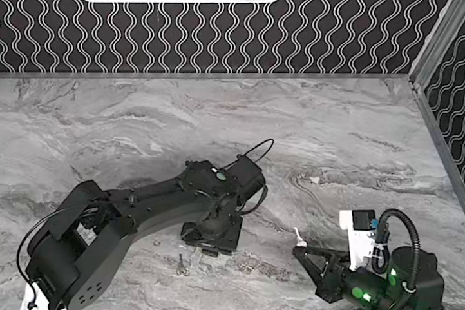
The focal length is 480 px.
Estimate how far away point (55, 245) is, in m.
0.56
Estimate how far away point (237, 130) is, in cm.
113.1
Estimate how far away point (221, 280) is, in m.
0.90
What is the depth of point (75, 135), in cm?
111.5
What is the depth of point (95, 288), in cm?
54.9
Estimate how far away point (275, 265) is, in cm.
91.9
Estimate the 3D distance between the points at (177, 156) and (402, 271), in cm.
54.2
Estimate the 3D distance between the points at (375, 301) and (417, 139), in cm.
55.1
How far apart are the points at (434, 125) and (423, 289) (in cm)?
71.1
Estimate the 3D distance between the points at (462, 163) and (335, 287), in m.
0.59
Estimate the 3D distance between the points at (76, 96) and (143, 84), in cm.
17.0
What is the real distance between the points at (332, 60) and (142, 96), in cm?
49.4
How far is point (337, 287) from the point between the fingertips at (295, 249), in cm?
10.7
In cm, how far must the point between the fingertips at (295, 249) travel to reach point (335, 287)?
10.9
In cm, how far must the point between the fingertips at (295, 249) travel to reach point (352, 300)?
12.3
